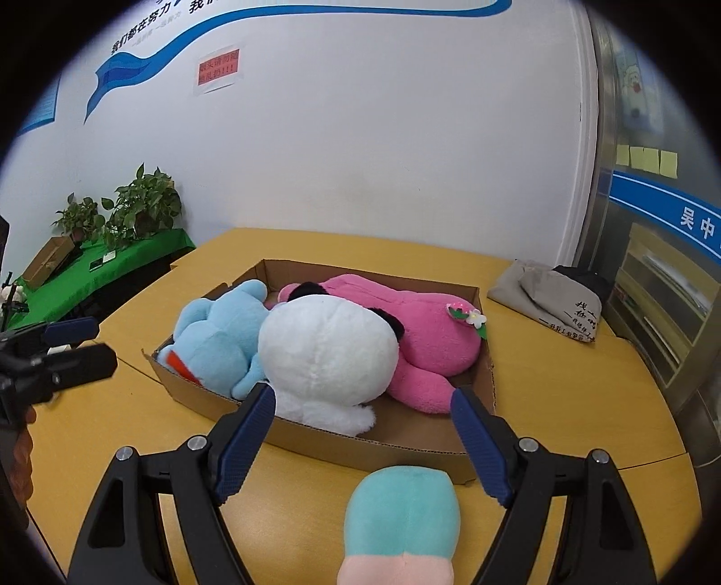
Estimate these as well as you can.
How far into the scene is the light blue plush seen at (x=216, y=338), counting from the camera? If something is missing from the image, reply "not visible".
About 0.315 metres.

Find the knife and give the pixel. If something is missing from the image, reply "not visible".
not visible

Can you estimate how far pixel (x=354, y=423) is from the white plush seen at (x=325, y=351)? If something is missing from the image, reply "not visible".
About 0.086 metres.

